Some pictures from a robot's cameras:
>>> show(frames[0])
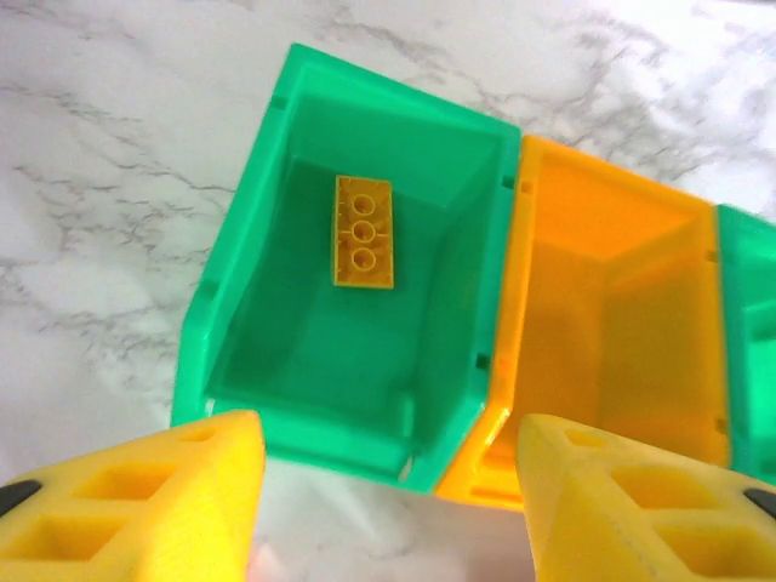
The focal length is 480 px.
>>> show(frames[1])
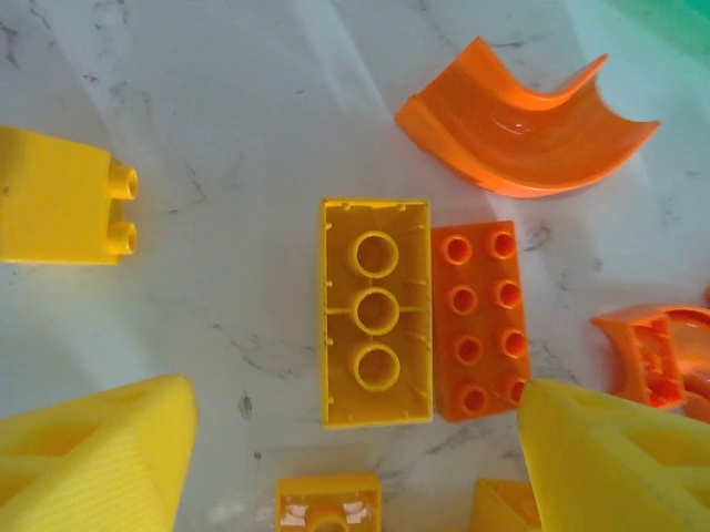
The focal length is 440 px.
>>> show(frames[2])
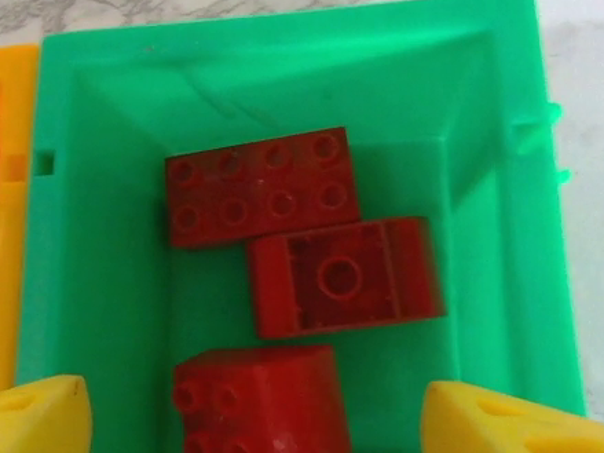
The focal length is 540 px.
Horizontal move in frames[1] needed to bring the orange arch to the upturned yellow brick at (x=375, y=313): left.
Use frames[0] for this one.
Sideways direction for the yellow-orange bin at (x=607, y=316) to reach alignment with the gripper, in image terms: left.
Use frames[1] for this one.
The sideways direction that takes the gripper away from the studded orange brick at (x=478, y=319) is left.
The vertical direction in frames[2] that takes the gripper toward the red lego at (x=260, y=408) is down.
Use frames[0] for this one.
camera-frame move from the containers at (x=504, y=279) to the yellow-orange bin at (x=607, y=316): 92 millimeters right, 22 millimeters down and 98 millimeters forward
